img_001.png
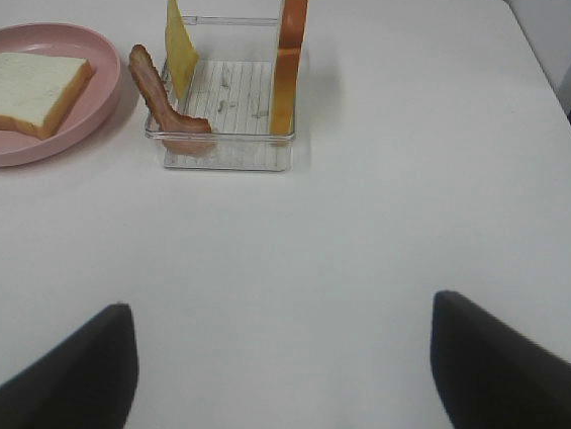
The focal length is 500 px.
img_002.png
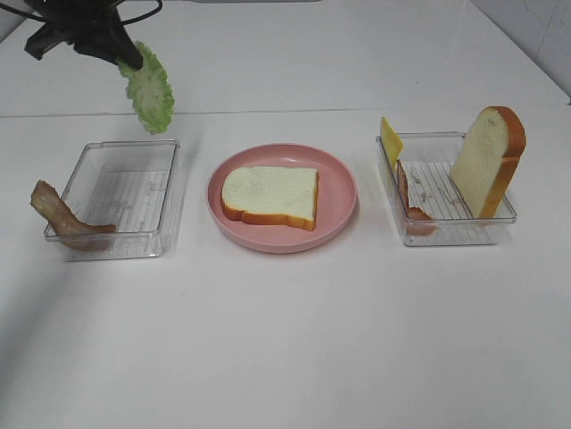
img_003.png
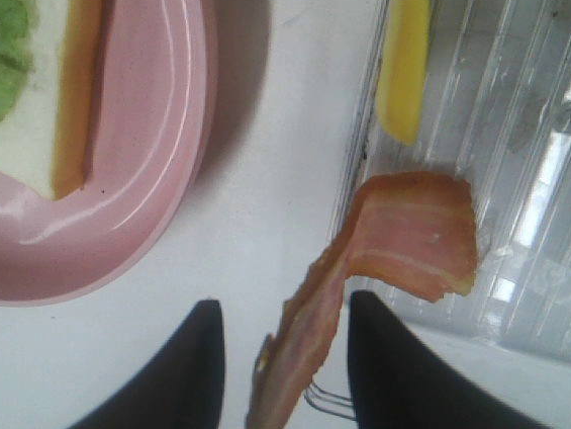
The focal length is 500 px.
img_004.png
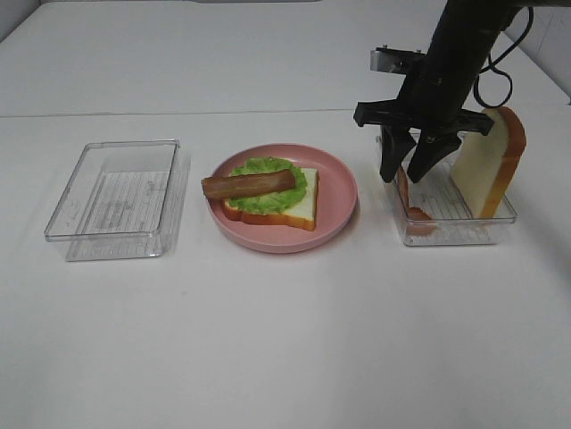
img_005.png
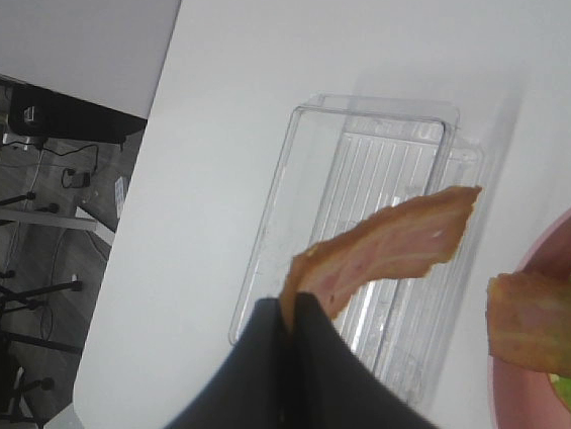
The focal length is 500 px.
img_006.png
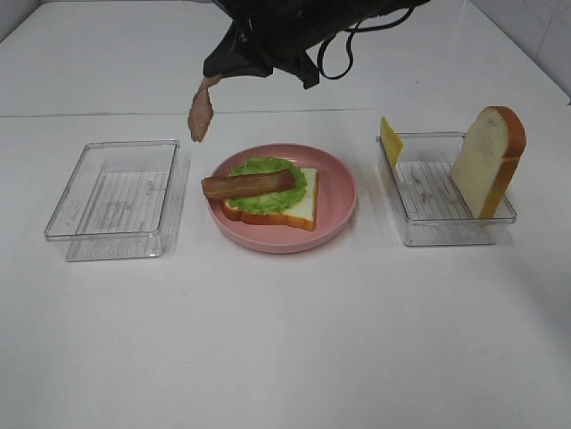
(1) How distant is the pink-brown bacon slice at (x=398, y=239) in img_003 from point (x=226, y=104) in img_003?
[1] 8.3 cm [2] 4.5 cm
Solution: [1]
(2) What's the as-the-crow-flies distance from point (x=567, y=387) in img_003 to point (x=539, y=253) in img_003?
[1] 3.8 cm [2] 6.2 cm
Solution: [2]
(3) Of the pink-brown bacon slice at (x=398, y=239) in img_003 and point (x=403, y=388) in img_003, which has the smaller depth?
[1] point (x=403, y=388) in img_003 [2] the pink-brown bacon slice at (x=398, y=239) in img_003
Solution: [1]
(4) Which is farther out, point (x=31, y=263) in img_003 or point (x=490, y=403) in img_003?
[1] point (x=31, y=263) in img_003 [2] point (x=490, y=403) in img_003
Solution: [1]
